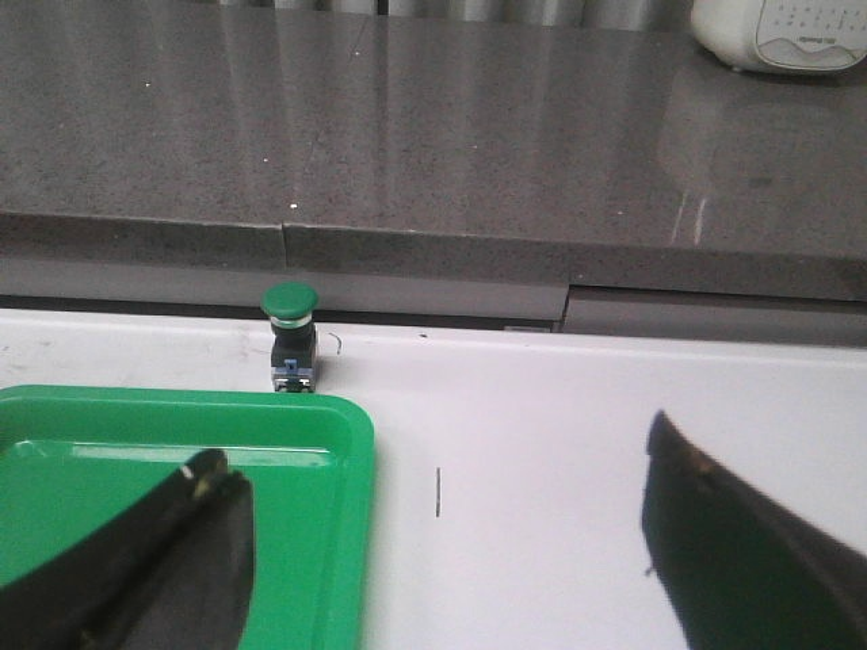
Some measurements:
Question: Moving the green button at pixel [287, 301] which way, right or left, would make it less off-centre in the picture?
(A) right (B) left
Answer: A

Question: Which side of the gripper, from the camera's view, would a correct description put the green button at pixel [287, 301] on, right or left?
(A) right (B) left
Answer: B

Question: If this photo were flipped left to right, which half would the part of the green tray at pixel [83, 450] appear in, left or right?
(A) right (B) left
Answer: A

